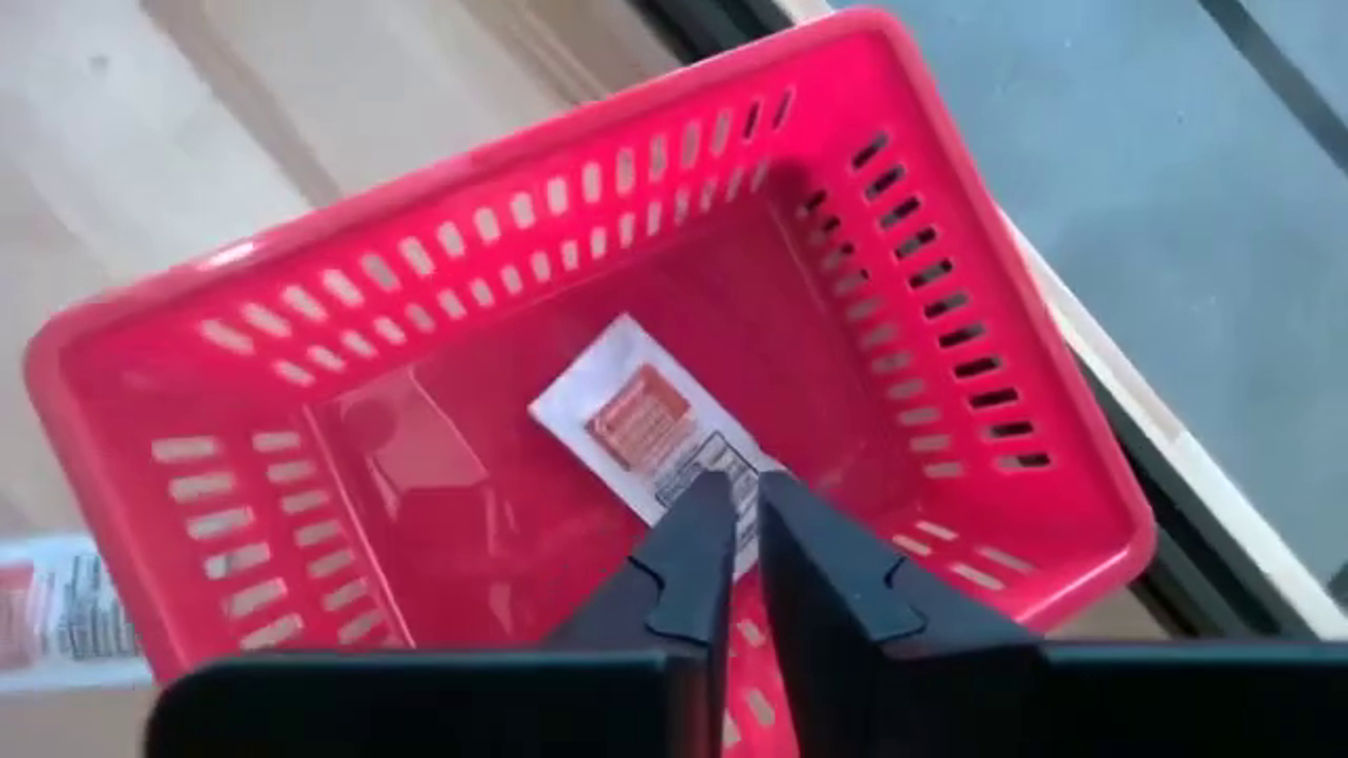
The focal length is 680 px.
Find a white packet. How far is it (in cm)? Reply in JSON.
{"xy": [628, 411], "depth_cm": 15.5}
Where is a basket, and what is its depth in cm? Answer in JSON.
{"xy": [333, 495], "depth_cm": 14.6}
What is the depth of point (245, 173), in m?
0.16
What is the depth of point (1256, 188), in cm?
85.0
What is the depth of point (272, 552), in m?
0.12
